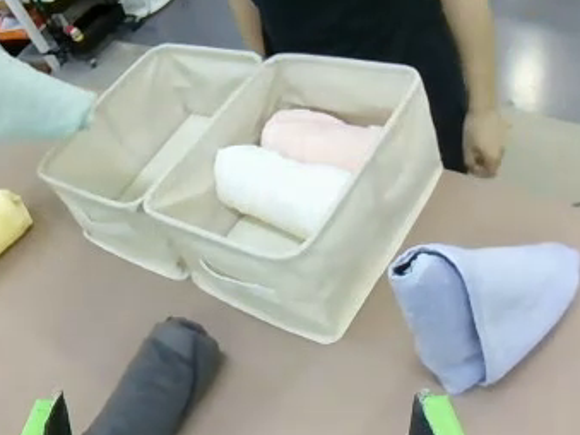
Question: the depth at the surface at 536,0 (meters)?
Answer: 2.39 metres.

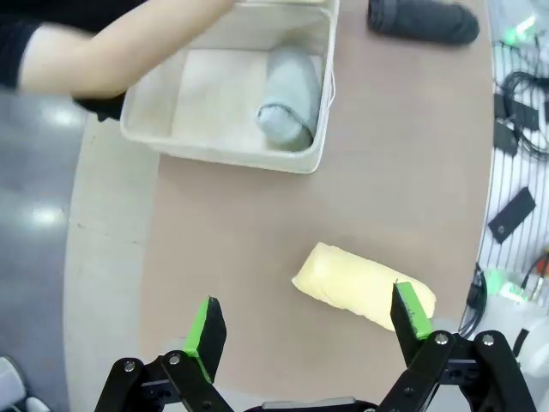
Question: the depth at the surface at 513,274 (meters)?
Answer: 0.57 metres.

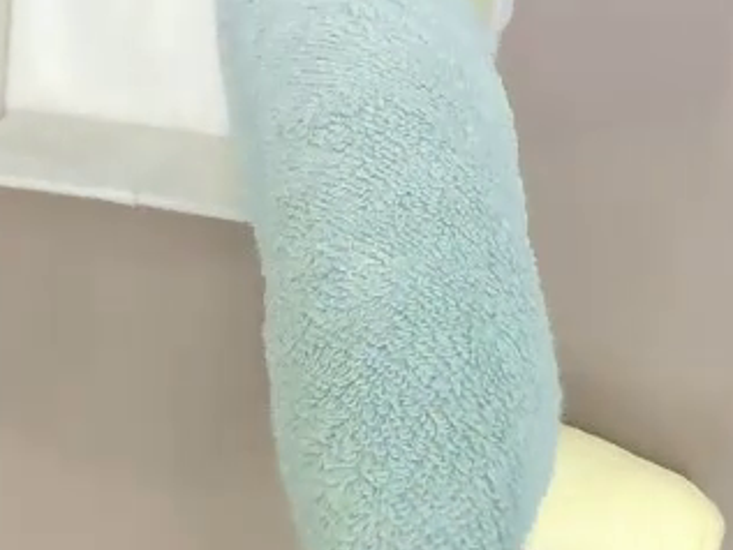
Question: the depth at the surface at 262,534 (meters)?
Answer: 0.56 metres.

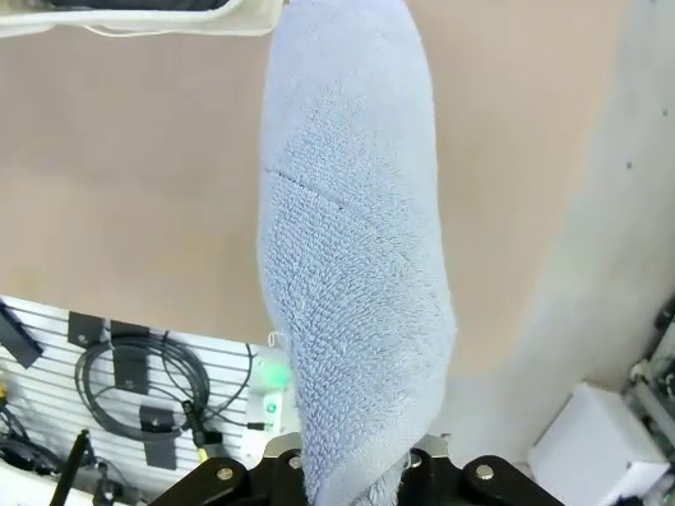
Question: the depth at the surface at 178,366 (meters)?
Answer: 0.69 metres.

